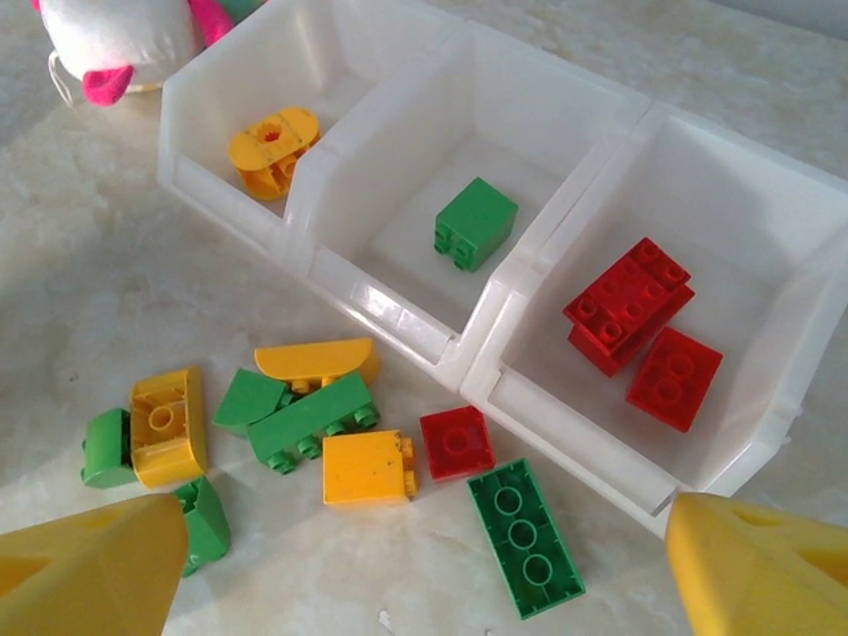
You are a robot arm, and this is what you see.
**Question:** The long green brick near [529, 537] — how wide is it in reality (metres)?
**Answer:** 0.03 metres

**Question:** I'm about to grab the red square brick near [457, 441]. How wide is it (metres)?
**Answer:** 0.03 metres

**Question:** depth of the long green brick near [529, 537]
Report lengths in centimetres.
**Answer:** 24 centimetres

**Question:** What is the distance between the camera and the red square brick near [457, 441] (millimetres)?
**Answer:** 262 millimetres

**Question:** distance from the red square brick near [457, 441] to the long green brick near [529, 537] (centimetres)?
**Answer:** 6 centimetres

